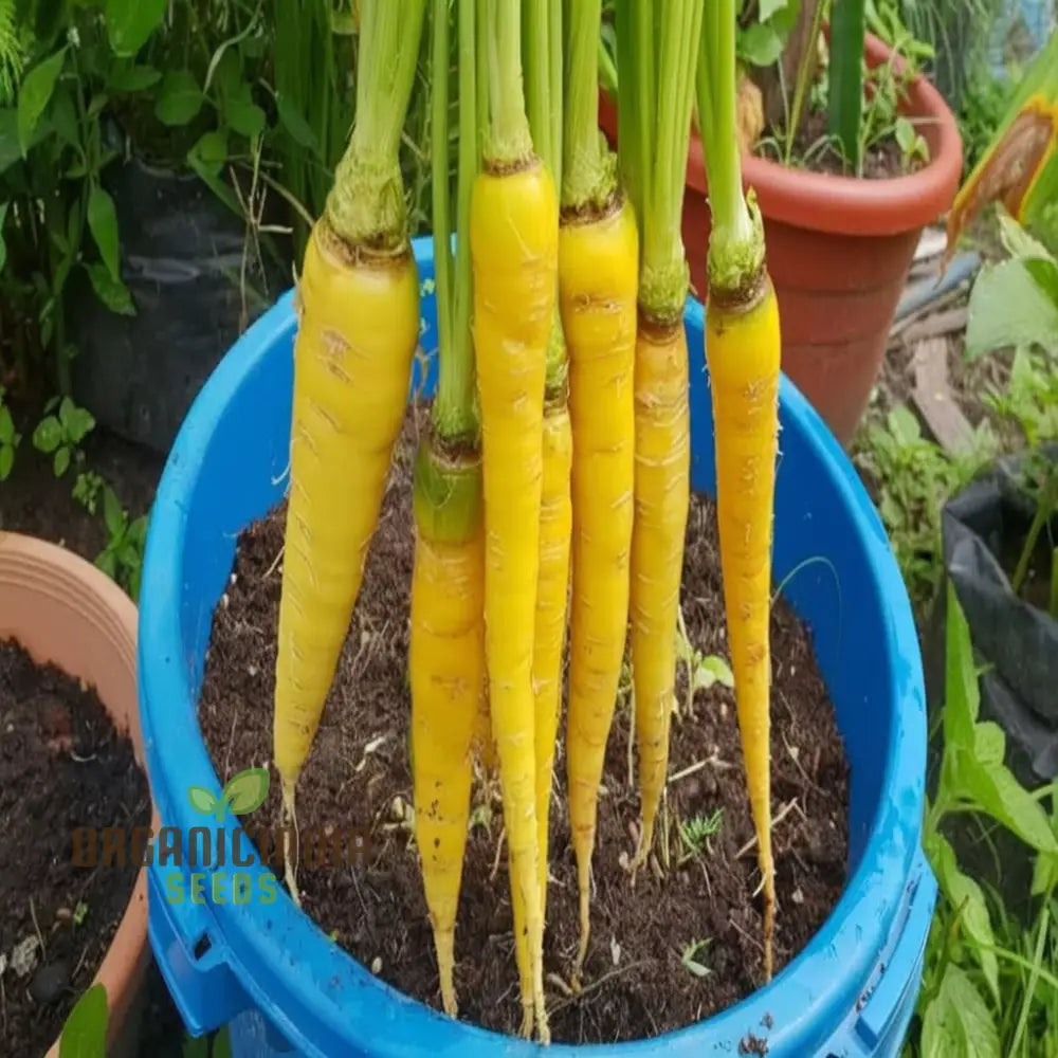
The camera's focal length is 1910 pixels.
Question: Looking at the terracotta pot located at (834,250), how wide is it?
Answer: 27.4 centimeters

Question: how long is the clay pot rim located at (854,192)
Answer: 25.6 centimeters

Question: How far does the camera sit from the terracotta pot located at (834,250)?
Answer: 140.4 centimeters

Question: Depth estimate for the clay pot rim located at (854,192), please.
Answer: 136.1 centimeters

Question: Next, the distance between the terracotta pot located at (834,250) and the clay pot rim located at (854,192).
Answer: 5.6 centimeters

